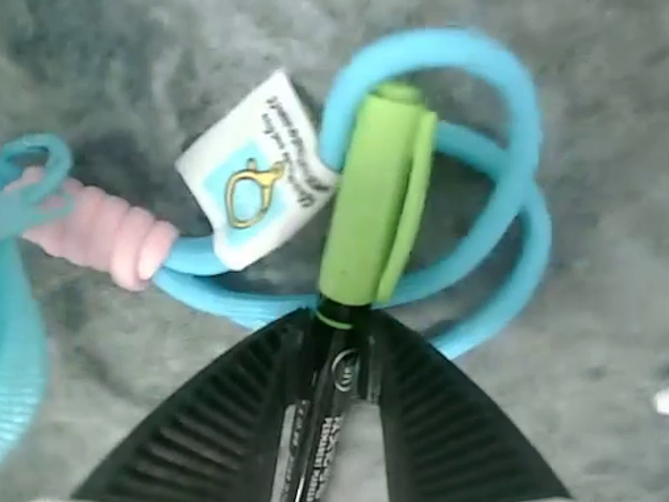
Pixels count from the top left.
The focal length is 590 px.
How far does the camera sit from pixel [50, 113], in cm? Looks like 12.7 centimetres.
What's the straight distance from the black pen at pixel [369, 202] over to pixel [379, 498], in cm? roughly 7.9 centimetres
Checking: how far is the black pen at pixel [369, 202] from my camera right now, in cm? Maybe 11.0 centimetres.
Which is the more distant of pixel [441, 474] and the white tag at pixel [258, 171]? The white tag at pixel [258, 171] is the more distant one.
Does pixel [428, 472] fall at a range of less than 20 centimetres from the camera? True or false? true
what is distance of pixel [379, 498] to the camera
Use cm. 14.7 centimetres from the camera.
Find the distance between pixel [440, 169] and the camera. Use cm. Somewhere near 11.9 centimetres.
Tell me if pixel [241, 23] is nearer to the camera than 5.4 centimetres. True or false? false
